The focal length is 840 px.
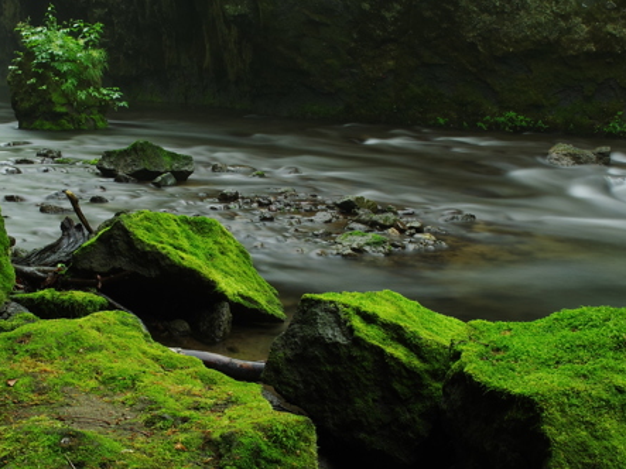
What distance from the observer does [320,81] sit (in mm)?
21427

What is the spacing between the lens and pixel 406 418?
12.1 feet

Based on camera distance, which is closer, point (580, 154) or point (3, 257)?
point (3, 257)

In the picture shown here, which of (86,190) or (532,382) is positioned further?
(86,190)

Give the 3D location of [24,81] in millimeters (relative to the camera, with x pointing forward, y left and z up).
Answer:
(17770, 6182, 3272)

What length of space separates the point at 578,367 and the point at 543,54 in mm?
16858

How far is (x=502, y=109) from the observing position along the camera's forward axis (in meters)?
19.6

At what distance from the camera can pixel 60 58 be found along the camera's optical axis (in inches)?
677

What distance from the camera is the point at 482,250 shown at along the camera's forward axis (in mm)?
8767

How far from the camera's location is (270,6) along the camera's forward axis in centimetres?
2127

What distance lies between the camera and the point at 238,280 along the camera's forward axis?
18.6ft

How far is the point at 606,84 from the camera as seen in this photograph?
1870 cm

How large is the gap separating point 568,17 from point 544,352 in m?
16.6

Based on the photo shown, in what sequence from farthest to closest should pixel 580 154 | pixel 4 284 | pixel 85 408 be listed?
pixel 580 154
pixel 4 284
pixel 85 408

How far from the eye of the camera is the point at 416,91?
2052 cm

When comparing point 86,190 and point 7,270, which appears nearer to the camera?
point 7,270

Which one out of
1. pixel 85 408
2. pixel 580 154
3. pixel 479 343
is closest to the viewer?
pixel 85 408

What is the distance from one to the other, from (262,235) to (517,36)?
12.3 metres

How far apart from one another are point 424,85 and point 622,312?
56.1ft

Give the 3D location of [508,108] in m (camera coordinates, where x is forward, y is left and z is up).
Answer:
(19.50, -4.36, 2.83)

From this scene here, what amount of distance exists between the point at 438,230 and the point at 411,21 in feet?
38.9

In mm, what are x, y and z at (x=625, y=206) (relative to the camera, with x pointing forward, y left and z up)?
(11558, -4132, 349)

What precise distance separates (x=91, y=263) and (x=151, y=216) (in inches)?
20.2
